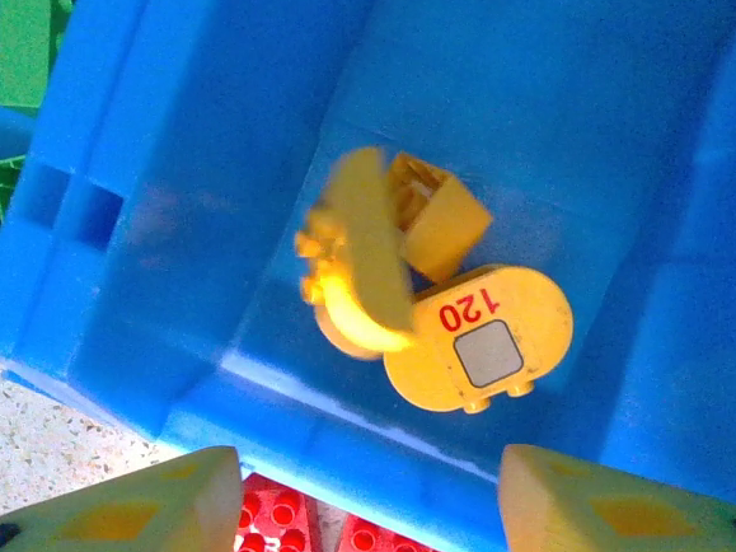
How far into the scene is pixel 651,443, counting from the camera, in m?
roughly 0.130 metres
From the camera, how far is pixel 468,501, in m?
roughly 0.163 metres
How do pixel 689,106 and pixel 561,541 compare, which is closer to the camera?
pixel 561,541
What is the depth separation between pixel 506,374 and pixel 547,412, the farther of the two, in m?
roughly 0.029 metres
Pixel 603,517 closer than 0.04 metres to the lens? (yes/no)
no
